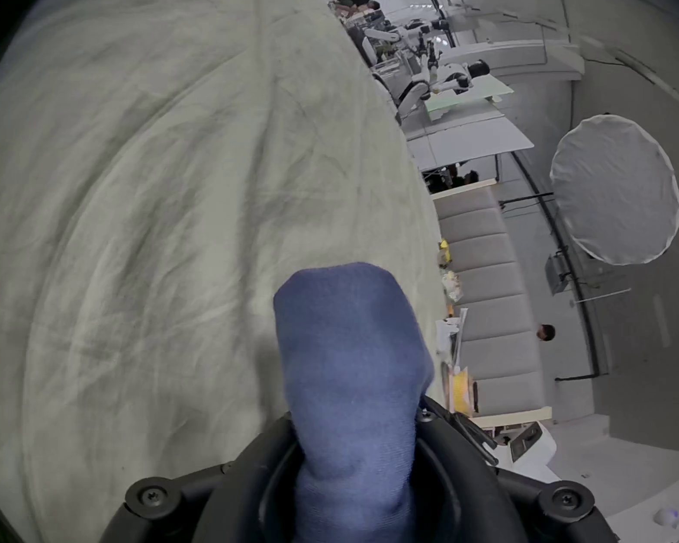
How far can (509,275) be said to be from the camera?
2.944 ft

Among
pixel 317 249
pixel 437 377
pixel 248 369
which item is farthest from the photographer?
pixel 437 377

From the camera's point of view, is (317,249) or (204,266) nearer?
(204,266)

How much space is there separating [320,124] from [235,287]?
0.192 m

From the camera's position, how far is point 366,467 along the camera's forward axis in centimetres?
5.6

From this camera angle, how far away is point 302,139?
0.599 ft

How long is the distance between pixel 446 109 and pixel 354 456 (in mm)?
4212

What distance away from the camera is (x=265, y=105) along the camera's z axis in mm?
142

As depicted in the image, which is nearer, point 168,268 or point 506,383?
point 168,268

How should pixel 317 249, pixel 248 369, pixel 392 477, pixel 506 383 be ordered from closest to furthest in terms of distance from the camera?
pixel 392 477, pixel 248 369, pixel 317 249, pixel 506 383

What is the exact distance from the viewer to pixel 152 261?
0.234 ft

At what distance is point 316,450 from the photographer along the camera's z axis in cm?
6.0

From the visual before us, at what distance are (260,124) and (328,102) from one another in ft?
0.523

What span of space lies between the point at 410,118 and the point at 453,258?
360.8cm

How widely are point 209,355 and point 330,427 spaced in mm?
56

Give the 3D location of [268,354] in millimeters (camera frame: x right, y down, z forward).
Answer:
(-36, 40, 114)

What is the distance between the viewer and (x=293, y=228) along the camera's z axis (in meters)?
0.153

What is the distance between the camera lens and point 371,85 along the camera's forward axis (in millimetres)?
581

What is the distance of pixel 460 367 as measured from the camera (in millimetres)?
860

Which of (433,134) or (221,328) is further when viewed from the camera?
(433,134)

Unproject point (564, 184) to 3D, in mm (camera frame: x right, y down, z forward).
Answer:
(1265, -546, 963)

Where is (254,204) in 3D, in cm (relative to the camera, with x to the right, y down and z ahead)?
(-4.6, -3.6, 12.5)

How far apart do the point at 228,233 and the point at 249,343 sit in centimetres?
5.1
